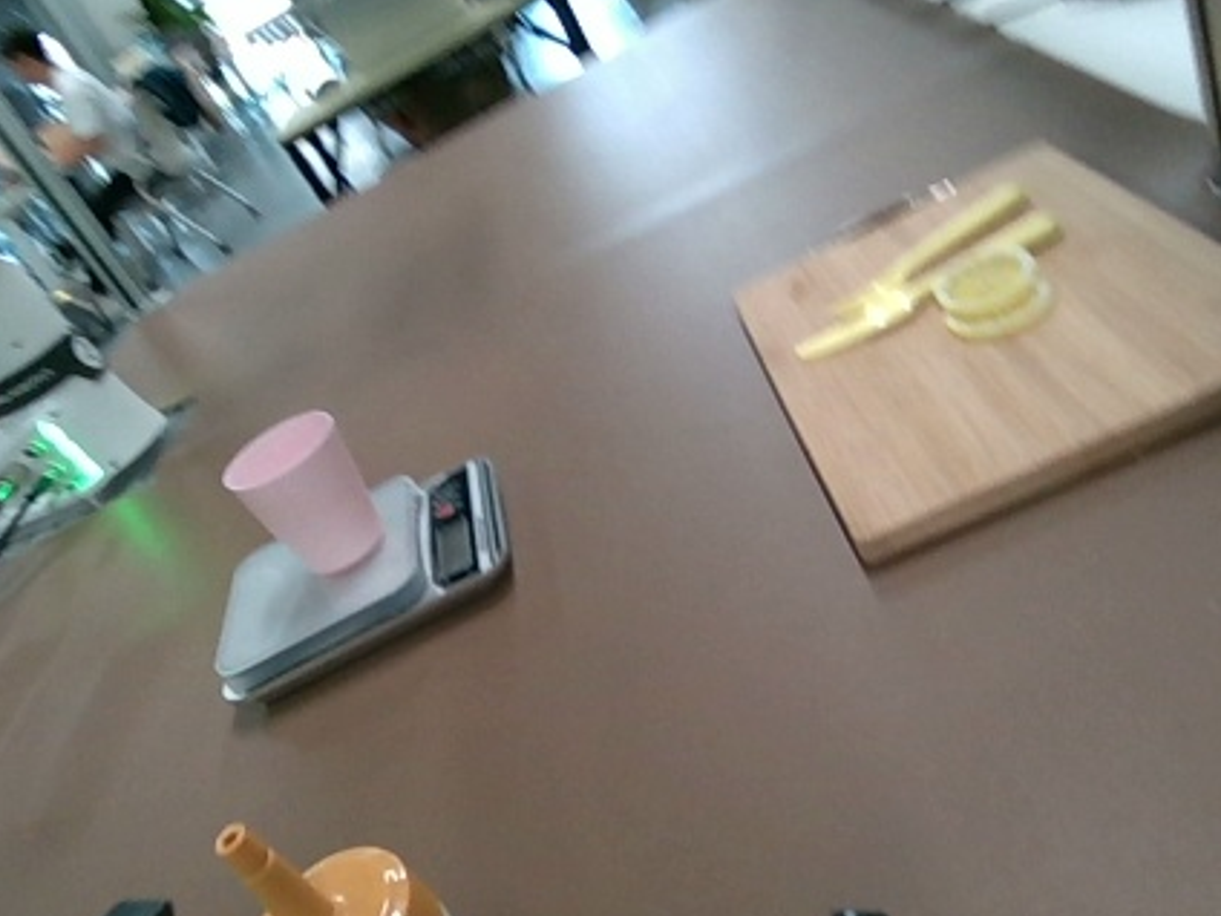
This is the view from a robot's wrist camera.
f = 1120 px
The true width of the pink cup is 6.5 cm.
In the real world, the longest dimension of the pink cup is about 10.0 cm.
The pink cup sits 66.2 cm from the camera.
